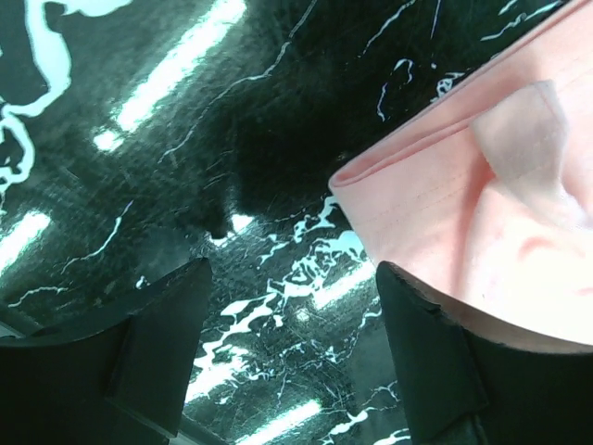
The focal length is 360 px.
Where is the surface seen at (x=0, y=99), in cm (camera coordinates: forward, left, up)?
(13.2, 11.0, 4.7)

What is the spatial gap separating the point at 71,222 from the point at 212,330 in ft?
0.28

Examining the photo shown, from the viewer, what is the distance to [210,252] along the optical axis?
16.5 centimetres

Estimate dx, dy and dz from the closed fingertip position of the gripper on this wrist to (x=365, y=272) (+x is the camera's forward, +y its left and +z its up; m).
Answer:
(0.023, -0.034, -0.003)

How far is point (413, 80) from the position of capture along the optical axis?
0.13 metres

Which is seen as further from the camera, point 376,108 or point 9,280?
point 9,280

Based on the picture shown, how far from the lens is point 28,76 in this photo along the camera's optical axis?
129 mm

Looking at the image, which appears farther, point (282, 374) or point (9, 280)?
point (282, 374)

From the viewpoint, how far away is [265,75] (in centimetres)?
13.1

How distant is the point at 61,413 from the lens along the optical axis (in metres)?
0.06

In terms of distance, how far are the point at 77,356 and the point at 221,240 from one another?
0.10m

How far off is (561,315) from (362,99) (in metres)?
0.15

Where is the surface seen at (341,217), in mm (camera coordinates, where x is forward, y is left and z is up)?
(159, -19, 4)

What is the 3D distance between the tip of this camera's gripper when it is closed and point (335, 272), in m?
0.03

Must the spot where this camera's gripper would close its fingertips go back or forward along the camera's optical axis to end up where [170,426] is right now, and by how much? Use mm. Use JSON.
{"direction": "back", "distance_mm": 41}

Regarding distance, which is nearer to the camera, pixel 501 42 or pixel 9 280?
pixel 501 42

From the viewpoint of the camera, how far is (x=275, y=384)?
0.679 feet

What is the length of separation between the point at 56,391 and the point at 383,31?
136 mm

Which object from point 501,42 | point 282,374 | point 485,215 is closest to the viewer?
point 501,42

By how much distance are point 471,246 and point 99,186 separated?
6.37 inches

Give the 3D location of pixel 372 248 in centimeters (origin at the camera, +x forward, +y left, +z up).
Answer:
(16.6, -3.4, -1.1)

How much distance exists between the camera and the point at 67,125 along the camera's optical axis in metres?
0.14

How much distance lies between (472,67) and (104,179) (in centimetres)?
15.0

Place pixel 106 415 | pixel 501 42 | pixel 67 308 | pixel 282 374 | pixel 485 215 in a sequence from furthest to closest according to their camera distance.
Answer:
pixel 282 374, pixel 67 308, pixel 485 215, pixel 501 42, pixel 106 415

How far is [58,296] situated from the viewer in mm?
175

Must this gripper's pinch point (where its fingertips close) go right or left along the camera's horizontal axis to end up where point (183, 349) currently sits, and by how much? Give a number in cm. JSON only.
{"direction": "left", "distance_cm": 3.6}

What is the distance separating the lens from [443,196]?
0.15 m
